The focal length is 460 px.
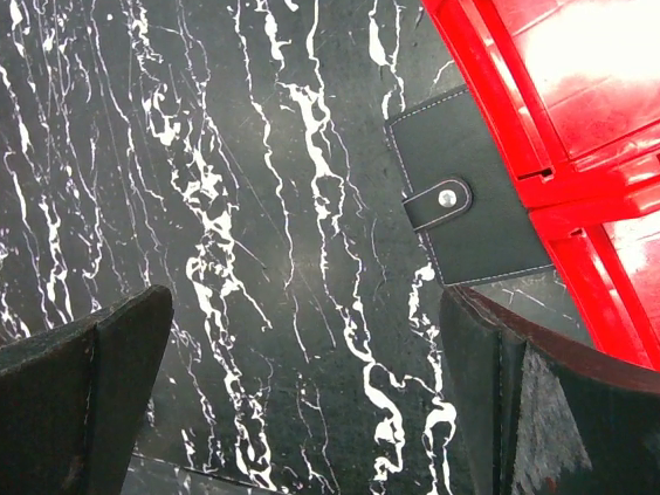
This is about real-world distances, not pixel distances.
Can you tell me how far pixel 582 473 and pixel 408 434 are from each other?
10.77 inches

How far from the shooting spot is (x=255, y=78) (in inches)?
12.17

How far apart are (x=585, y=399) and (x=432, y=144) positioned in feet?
0.640

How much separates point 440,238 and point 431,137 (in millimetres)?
56

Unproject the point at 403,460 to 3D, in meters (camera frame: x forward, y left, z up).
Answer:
(0.334, -0.053, -0.154)

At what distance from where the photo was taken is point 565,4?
0.217 meters

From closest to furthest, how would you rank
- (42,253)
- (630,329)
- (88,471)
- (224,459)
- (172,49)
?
1. (88,471)
2. (630,329)
3. (172,49)
4. (224,459)
5. (42,253)

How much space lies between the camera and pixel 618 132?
0.221 meters

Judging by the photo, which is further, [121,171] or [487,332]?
[121,171]

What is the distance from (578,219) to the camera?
0.191 metres

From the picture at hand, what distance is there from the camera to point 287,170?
316 mm

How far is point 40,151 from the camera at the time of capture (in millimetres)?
436

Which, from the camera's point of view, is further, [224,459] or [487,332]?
[224,459]

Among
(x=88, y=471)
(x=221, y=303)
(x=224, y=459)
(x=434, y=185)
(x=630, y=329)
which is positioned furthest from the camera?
(x=224, y=459)

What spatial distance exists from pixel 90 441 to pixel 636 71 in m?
0.257

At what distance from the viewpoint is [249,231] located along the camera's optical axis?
344mm

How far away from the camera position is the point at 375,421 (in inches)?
13.26

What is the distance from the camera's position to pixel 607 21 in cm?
21.2

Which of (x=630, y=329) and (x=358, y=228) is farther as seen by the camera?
(x=358, y=228)

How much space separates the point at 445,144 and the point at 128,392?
0.635 feet

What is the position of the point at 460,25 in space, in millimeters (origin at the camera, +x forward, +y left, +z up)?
(205, -59, 100)

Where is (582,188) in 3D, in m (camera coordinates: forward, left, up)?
(0.183, -0.101, 0.023)

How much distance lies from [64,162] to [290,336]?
27.2 cm
